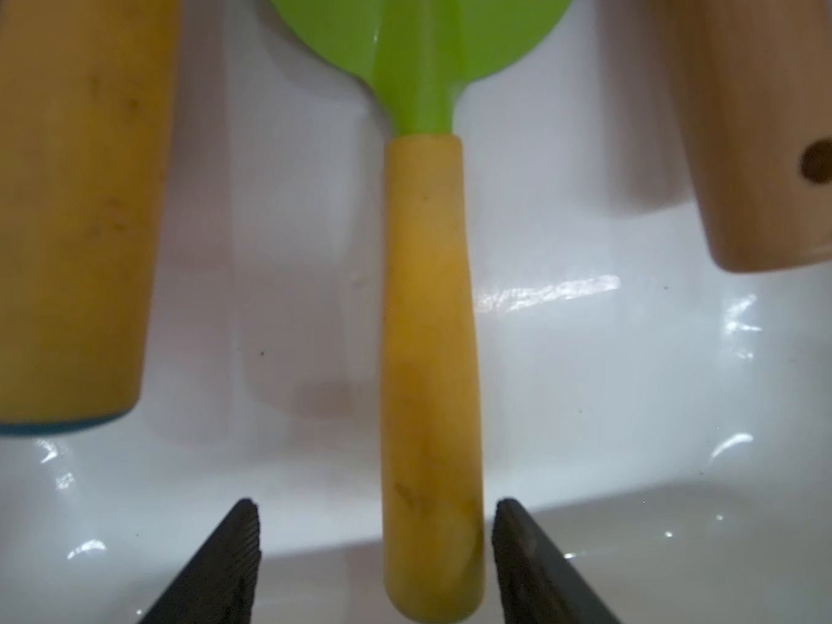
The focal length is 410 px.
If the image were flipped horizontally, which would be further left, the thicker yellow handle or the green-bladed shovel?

the green-bladed shovel

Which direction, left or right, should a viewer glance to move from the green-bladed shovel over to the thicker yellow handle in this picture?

left

